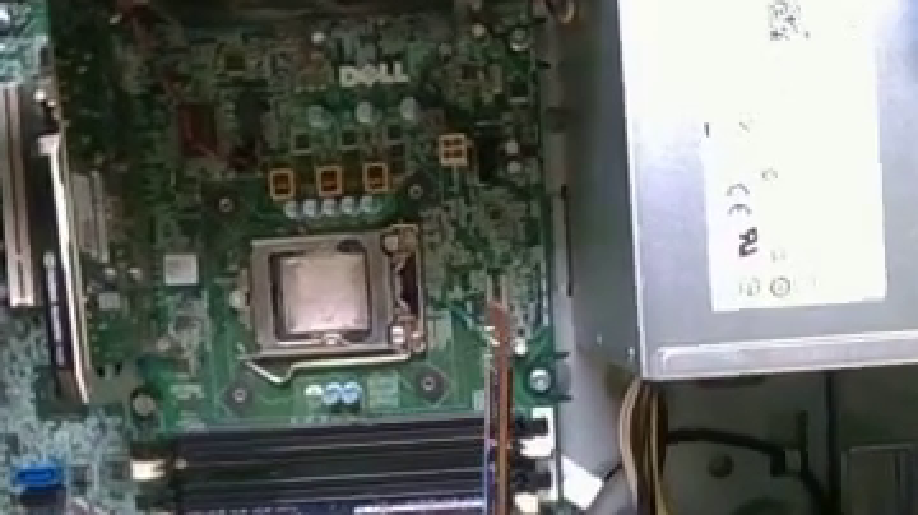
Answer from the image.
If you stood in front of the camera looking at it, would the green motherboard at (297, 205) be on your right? Yes
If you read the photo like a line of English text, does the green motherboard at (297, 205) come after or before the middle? Before
